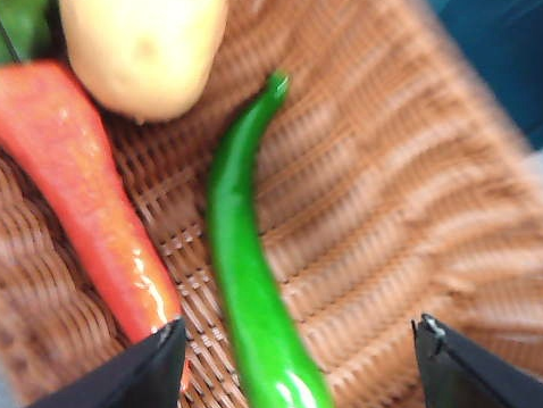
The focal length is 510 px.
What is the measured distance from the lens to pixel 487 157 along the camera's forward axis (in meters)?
0.21

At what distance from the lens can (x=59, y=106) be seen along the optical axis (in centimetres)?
20.4

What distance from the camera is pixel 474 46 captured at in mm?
266

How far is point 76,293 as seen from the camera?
0.20 m

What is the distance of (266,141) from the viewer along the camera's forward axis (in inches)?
9.63

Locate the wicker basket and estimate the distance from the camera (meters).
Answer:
(441, 241), 0.242 meters

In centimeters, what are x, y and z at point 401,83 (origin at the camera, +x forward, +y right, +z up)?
(22.2, 5.6, 5.2)

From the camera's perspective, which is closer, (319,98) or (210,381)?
(210,381)

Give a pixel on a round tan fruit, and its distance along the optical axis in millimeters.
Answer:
[147, 30], 197 millimeters

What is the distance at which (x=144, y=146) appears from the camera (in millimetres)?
237

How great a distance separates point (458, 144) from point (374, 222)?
0.171ft

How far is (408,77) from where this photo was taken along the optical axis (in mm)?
219

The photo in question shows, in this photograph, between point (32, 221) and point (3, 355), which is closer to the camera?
point (3, 355)

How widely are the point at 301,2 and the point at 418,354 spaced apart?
0.590 ft

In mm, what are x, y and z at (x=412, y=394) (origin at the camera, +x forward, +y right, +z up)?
(221, 62, -84)

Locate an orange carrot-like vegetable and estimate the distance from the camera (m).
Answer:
(77, 183), 0.202 m

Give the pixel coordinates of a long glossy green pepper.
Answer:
[260, 296]

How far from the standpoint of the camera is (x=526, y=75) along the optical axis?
266 millimetres

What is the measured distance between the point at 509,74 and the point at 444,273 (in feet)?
0.36

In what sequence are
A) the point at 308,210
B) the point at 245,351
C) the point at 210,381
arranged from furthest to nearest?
the point at 308,210
the point at 210,381
the point at 245,351

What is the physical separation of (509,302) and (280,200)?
0.11m
